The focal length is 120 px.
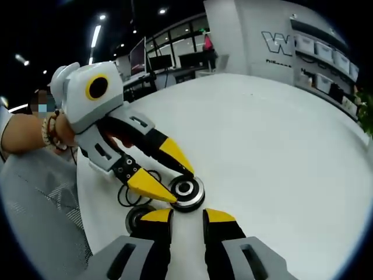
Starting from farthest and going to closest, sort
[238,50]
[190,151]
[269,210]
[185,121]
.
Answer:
[238,50] → [185,121] → [190,151] → [269,210]

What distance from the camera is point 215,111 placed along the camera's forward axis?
1.023 ft

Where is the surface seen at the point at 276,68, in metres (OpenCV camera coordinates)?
(0.779, -0.709, 0.711)

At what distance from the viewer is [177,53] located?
3.009 m

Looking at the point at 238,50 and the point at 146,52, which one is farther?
the point at 238,50

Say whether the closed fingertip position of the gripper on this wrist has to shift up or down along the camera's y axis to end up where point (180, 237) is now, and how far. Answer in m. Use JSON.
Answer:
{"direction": "down", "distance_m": 0.031}

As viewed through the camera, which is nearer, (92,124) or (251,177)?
(92,124)

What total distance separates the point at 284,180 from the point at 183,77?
222.4 cm

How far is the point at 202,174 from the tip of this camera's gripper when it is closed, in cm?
5.1

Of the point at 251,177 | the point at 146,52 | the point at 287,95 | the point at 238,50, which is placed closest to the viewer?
the point at 251,177

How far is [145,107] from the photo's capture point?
0.431 metres

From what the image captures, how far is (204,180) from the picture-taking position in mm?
159

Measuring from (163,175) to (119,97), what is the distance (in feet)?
0.402

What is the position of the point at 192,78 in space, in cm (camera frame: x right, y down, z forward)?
(7.6, -128.5, 200.7)

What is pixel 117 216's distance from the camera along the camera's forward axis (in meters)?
0.128

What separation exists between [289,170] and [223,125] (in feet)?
0.535

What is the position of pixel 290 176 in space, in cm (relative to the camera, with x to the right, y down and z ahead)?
(14.9, 4.1, 13.2)

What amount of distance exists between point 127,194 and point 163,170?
2.59 inches

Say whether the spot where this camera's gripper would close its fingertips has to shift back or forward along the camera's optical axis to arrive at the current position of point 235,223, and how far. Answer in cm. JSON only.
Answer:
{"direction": "back", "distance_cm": 5.3}

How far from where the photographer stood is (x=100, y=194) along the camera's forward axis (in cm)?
15.7

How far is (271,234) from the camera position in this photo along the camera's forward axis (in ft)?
0.281

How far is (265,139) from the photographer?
0.203m

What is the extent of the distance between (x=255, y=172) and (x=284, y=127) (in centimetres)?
16.8

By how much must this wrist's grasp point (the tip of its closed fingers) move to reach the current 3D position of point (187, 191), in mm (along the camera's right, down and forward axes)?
(-5, -16, 2)

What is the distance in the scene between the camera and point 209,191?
0.476ft

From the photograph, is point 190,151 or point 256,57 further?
point 256,57
